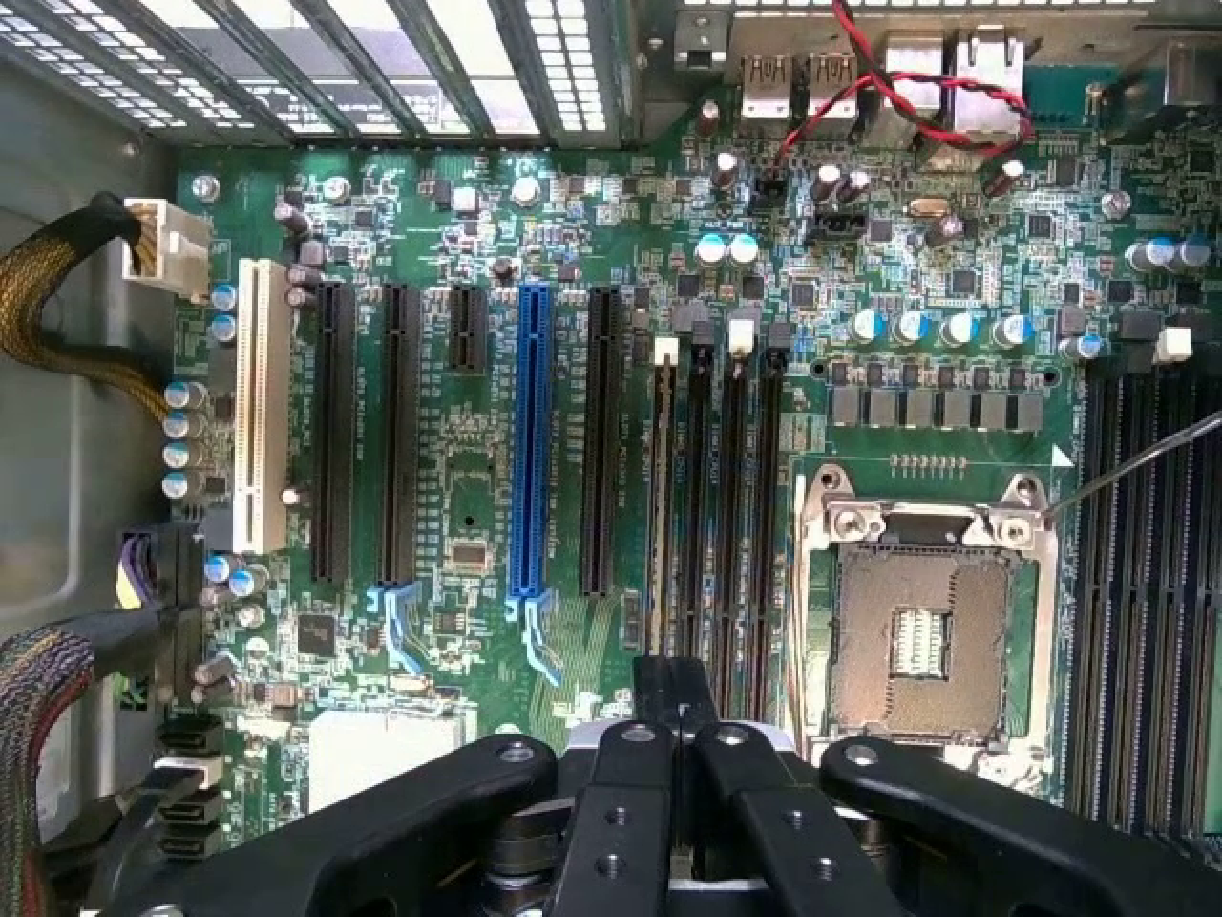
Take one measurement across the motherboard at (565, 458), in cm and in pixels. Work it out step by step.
Real size ~ 27.5 cm
Edge pixels: (168, 475), (1101, 436)
Size in the image = sqrt((1101 - 168)**2 + (475 - 436)**2) = 934 px
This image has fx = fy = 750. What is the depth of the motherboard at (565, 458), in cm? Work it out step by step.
Distance = focal length * real size / size in the image = 750 * 27.5 / 934 = 22.1 cm
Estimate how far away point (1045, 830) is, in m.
0.085
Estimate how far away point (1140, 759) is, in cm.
21.6
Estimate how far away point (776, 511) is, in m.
0.221
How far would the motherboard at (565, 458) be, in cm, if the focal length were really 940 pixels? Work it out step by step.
Distance = focal length * real size / size in the image = 940 * 27.5 / 934 = 27.7 cm
